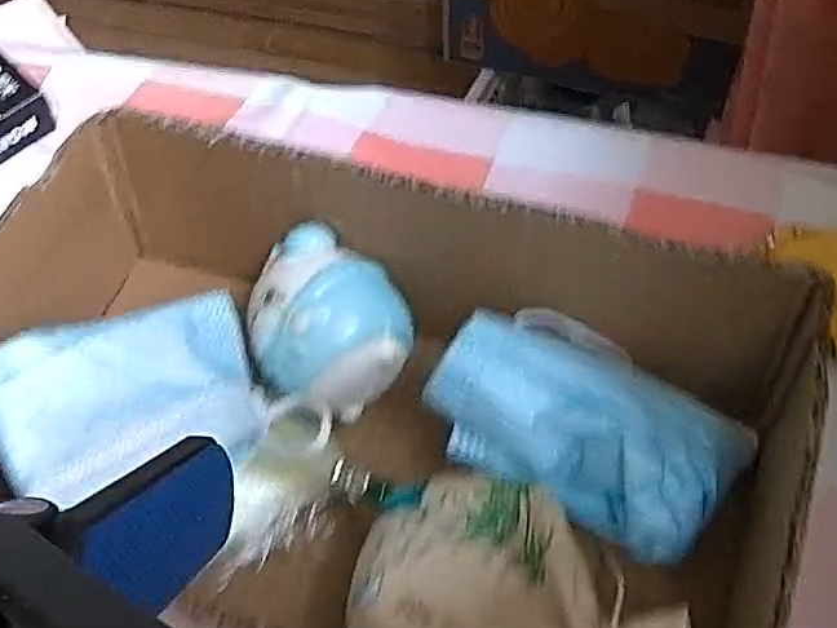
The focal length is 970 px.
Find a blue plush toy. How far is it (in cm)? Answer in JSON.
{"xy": [328, 321], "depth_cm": 26.2}
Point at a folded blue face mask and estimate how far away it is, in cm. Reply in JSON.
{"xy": [593, 437], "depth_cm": 24.6}
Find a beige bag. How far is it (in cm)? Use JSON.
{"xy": [496, 592], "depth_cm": 22.4}
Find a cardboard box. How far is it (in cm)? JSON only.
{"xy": [787, 456], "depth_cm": 22.8}
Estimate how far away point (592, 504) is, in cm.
24.2
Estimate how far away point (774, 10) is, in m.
0.765
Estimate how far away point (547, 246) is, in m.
0.268
